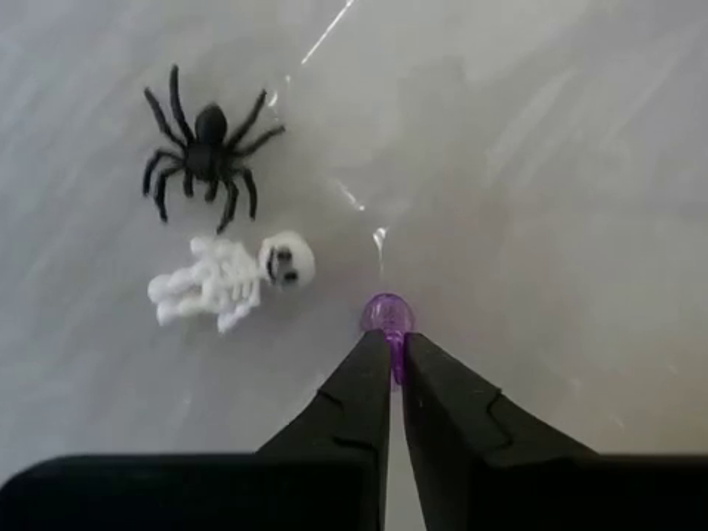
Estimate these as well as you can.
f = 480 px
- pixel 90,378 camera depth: 0.106m
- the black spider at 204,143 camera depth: 0.100m
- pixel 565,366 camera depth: 0.131m
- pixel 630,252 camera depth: 0.129m
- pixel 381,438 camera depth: 0.063m
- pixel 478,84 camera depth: 0.113m
